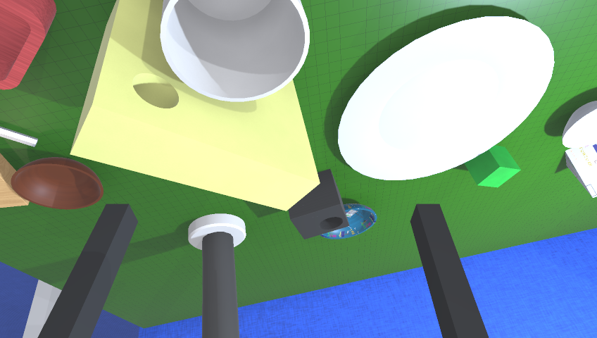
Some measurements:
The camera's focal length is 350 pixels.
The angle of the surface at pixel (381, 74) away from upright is 81°.
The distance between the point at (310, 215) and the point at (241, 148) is 25.6 centimeters.
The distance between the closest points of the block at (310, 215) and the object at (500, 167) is 19.8 centimeters.
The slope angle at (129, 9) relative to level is 90°.
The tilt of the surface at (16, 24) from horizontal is 0°.
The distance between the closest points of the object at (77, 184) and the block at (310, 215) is 22.6 centimeters.
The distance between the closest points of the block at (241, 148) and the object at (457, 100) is 7.0 centimeters.
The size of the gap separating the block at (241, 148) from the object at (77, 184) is 16.0 centimeters.
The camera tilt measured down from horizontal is 37°.
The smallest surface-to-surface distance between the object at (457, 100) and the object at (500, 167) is 0.5 centimeters.
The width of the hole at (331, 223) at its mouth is 3.5 centimeters.
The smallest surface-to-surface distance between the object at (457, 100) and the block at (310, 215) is 3.0 centimeters.
